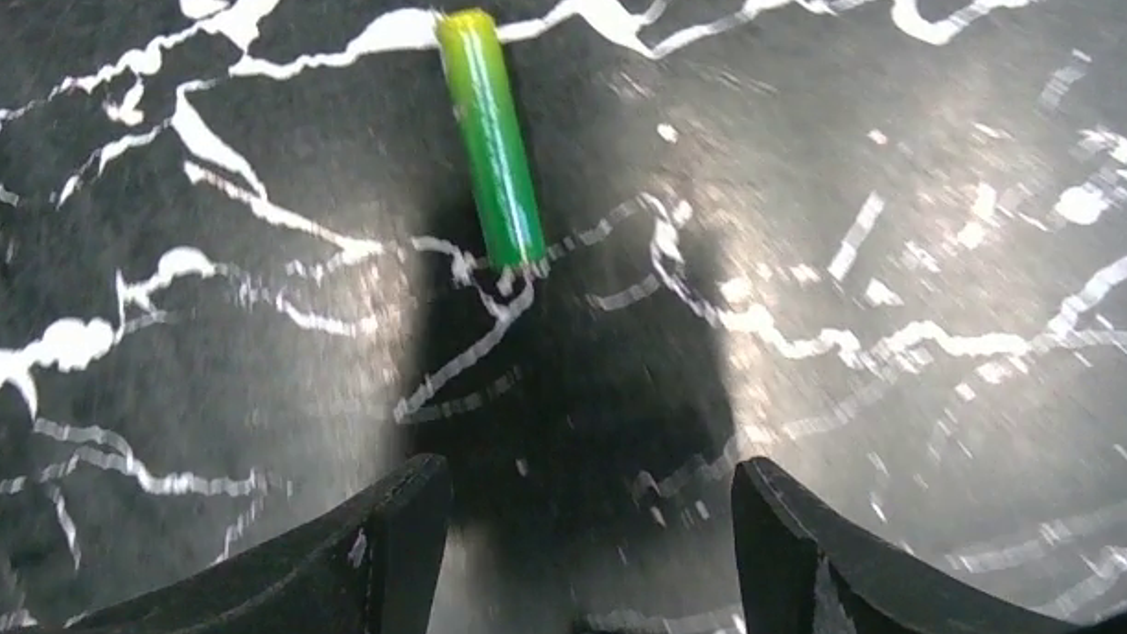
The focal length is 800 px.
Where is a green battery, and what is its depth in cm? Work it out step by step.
Pixel: (466, 30)
Endpoints: (461, 11), (522, 266)
Size in pixels = sqrt((522 - 461)**2 + (266 - 11)**2) = 262 px
Actual size ~ 4.3 cm
Distance from the camera = focal length * actual size / size in pixels = 800 * 4.3 / 262 = 13.1 cm
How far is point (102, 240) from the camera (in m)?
0.14
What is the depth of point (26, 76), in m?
0.14
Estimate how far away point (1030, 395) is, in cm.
16.3
